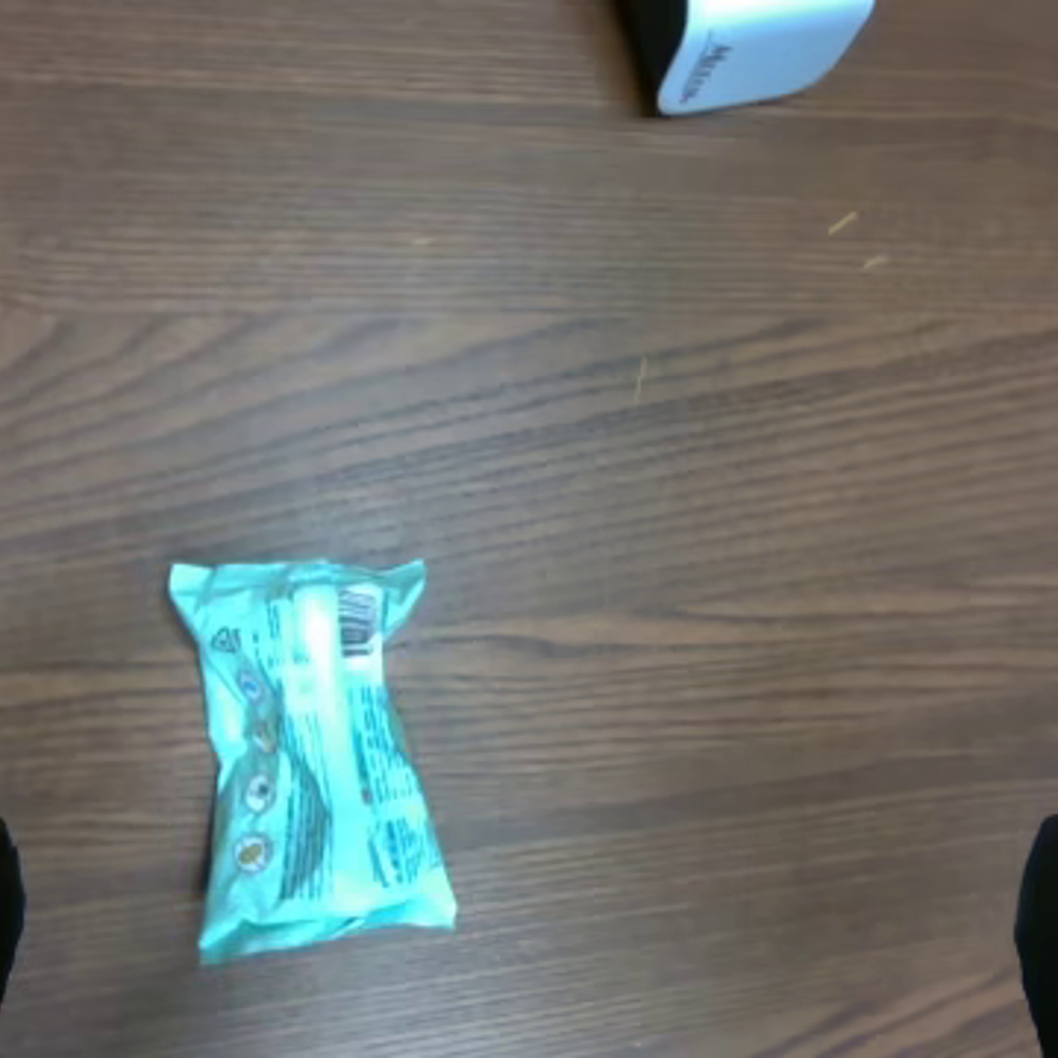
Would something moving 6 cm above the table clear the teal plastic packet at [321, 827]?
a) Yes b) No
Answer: a
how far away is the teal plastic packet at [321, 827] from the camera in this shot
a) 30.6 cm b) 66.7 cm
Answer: a
